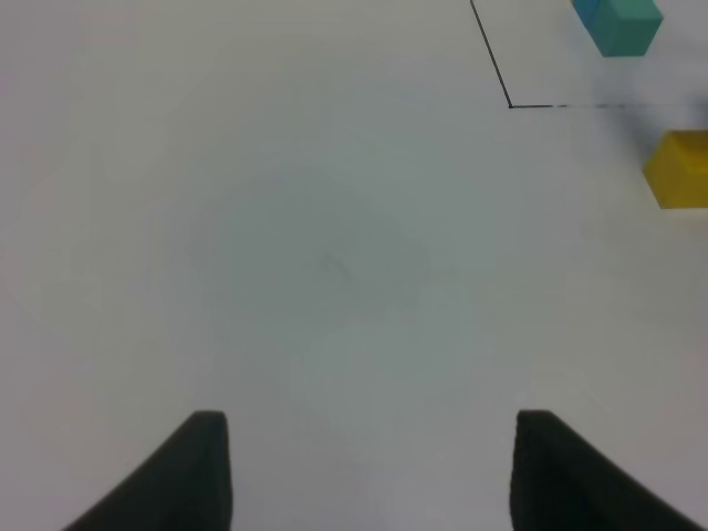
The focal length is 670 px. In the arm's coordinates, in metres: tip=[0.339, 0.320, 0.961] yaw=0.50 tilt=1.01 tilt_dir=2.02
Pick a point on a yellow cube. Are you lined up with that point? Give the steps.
Yellow cube: pixel (677, 168)
Spot straight below the gripper: below the picture
Error right in the picture ≈ 0.237 m
Error up in the picture ≈ 0.279 m
Picture right, in the arm's axes = (cos(yaw), sin(yaw)) = (cos(0.50), sin(0.50)) = (0.878, 0.479)
Picture up, in the arm's axes = (-sin(yaw), cos(yaw)) = (-0.479, 0.878)
Move = error right × picture right + error up × picture up = 0.237 × (0.878, 0.479) + 0.279 × (-0.479, 0.878) = (0.074, 0.358) m
Target = tip + move = (0.339, 0.320) + (0.074, 0.358) = (0.413, 0.678) m
Distance to move = √(0.074² + 0.358²) = 0.366 m
Lined up (within 0.02 m)? 0.366 ≥ 0.02, so no
